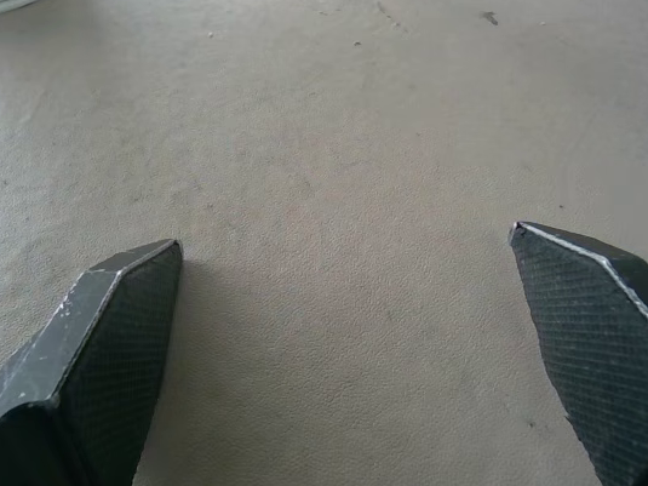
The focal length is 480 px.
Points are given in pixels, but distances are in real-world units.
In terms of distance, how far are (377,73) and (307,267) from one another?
0.074m

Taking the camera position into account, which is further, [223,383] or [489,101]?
[489,101]

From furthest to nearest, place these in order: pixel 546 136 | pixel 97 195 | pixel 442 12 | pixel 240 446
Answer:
pixel 442 12, pixel 546 136, pixel 97 195, pixel 240 446

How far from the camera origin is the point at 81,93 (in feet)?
0.422

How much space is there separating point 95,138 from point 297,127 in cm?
5.2

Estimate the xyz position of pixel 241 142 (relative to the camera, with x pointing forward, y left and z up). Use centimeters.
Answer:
(12.1, 2.1, 2.6)

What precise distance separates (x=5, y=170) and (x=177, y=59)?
58 mm

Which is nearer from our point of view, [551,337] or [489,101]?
[551,337]

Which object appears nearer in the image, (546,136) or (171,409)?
(171,409)

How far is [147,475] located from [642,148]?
151mm

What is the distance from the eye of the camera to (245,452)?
84 millimetres

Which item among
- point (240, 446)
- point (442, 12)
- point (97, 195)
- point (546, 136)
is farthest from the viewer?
point (442, 12)

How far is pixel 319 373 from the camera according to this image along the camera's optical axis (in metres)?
0.092

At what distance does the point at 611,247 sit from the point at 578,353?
0.018 meters

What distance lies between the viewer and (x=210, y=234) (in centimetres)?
10.5

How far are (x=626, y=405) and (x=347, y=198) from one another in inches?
2.72

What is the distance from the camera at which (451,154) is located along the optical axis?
13.0 centimetres

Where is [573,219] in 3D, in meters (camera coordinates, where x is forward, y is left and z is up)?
(0.121, -0.062, 0.006)

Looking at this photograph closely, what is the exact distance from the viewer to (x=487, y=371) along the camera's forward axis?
0.097 m

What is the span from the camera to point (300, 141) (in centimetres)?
12.4

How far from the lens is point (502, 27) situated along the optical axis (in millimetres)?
169

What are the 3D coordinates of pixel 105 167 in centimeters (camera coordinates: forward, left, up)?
(11.3, 5.3, 1.8)

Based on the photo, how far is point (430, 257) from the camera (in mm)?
111
